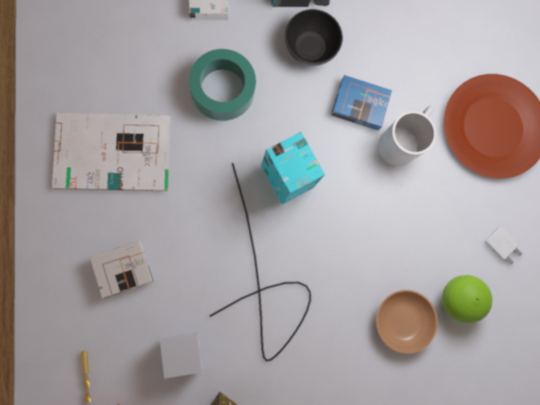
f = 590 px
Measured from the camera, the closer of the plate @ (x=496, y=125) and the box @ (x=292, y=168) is the box.
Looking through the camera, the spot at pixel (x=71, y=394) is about 37.2 inches away.
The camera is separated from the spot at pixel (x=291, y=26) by 41.0 inches.
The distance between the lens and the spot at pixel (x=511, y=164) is 41.6 inches.
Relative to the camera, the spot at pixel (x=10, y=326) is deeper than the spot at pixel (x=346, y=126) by 31.1 inches.
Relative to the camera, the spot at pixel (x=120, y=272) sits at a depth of 37.6 inches.
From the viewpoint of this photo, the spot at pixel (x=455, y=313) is 37.9 inches away.
